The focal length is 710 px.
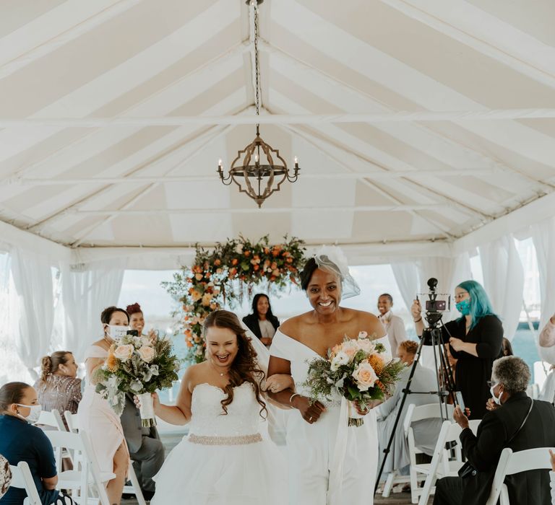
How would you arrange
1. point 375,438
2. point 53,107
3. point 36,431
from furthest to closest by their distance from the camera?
point 53,107
point 36,431
point 375,438

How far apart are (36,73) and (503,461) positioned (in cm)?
433

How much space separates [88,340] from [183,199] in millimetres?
2677

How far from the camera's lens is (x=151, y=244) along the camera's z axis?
1087 cm

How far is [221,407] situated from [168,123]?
298cm

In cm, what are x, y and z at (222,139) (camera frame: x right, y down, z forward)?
(-72, -149, 932)

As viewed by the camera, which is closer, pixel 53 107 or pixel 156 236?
pixel 53 107

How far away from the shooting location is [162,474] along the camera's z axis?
127 inches

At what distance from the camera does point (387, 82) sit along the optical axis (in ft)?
22.0

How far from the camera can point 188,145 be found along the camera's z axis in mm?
9227

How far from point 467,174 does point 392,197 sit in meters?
2.63

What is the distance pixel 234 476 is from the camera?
3.15m

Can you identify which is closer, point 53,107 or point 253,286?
point 53,107

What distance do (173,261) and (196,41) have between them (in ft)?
16.8

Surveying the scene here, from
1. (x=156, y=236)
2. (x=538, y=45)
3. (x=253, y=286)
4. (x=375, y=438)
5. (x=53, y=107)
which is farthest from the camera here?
(x=156, y=236)

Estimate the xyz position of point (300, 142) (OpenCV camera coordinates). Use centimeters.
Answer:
(31, -148, 946)

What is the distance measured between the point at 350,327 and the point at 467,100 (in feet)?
12.7

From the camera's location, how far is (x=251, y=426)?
331 cm

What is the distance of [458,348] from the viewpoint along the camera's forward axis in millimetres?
5090

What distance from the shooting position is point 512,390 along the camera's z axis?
139 inches

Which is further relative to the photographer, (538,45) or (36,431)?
(538,45)

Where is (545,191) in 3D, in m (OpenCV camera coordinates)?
(2.77, -0.63, 7.29)

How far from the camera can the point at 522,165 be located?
7.04 meters
